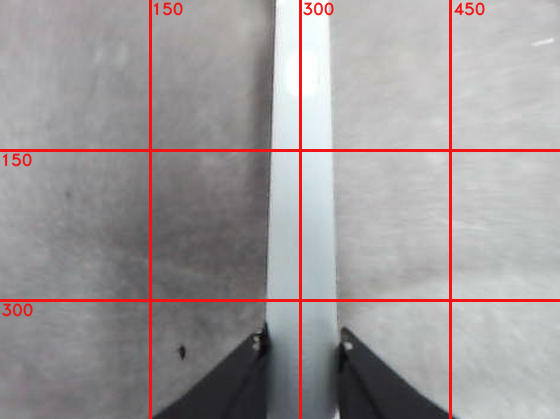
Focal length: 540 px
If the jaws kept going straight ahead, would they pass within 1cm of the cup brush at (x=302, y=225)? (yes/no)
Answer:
No
